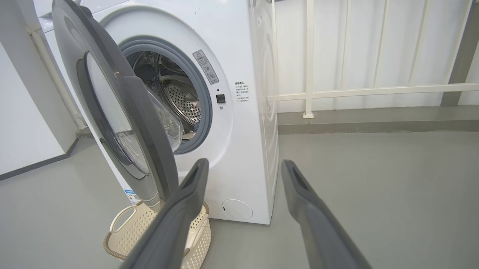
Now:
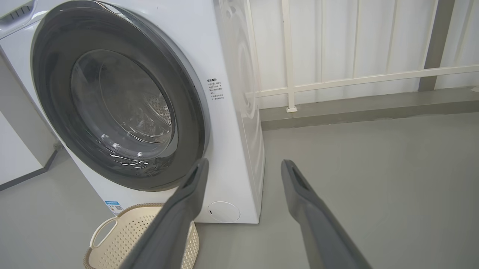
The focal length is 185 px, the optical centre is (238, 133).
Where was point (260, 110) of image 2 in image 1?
[277, 113]
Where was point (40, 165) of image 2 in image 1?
[63, 151]
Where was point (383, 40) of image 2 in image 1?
[407, 51]
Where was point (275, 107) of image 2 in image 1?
[292, 112]
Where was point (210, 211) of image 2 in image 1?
[223, 208]
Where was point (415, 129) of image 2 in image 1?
[434, 144]
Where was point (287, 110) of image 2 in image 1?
[303, 115]
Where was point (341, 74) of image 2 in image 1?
[361, 84]
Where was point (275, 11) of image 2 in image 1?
[299, 18]
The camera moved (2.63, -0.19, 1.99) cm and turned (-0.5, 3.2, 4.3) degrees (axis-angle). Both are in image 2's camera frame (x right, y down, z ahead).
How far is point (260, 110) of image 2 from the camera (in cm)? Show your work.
Same point in image 1: (277, 113)
Lens distortion: small
Corrected for the turn = (277, 113) rotated by (0.5, -3.2, -4.3) degrees = (265, 109)
Parallax in x = 265 - 260 = 5 px, too small to triangulate
Estimated depth ≈ 117.7 cm
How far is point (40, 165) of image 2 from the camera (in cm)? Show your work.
Same point in image 1: (63, 151)
Lens distortion: too large to triangulate
Estimated depth ≈ 117.1 cm
